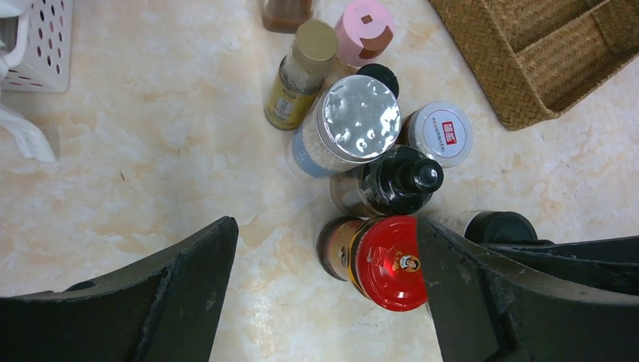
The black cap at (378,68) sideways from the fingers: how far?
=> Right: 4.5 cm.
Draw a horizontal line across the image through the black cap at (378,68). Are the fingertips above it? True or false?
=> False.
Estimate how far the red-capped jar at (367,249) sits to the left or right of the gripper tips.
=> Right: 2.9 cm.
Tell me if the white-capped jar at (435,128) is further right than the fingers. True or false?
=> True.
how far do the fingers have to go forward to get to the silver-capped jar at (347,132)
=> 7.8 cm.
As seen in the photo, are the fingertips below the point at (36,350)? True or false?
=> False.
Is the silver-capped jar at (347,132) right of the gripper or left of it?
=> Right.
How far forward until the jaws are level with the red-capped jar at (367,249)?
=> 2.6 cm.
